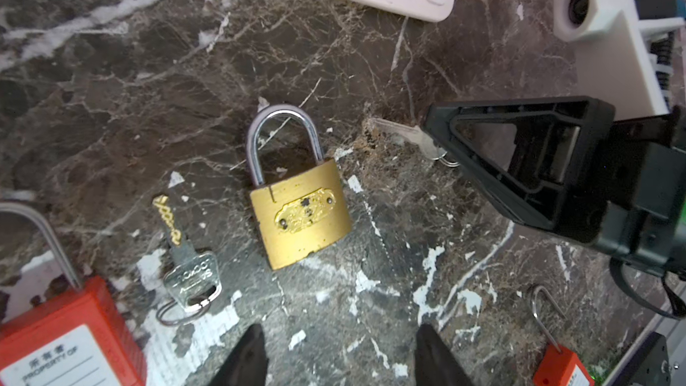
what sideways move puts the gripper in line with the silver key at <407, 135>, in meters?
Right: 0.044 meters
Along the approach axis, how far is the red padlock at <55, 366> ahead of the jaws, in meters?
Approx. 0.016 meters
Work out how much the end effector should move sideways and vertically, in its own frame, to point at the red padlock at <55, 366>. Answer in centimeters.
Left: 10.1 centimeters, then down: 3.3 centimeters
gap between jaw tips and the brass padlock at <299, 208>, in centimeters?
Approx. 7.9 centimeters
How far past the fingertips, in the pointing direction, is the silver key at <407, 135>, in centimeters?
Approx. 12.4 centimeters
